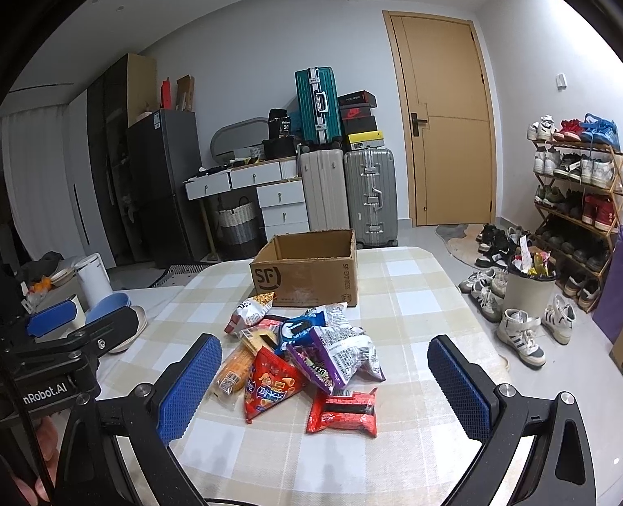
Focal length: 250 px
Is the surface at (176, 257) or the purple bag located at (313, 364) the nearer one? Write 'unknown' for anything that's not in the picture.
purple bag located at (313, 364)
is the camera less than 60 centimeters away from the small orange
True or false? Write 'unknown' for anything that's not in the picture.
unknown
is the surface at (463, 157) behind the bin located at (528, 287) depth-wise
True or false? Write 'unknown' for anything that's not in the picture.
True
